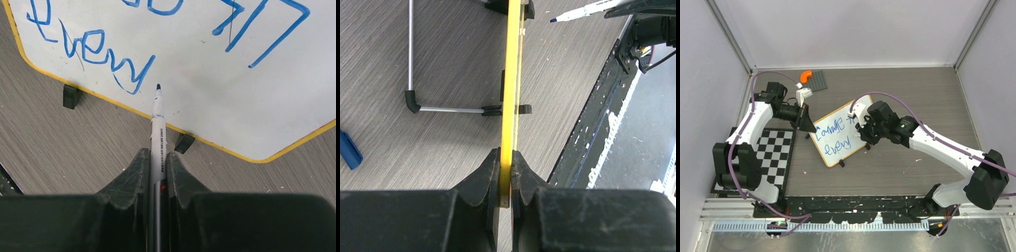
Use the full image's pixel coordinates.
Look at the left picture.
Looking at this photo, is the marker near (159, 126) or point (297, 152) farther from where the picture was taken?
point (297, 152)
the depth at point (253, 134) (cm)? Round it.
roughly 23 cm
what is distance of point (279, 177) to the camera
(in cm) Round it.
roughly 30 cm
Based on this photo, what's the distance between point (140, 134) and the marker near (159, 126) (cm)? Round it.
roughly 15 cm
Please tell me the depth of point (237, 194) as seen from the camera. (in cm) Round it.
roughly 4 cm
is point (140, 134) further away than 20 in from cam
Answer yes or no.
no
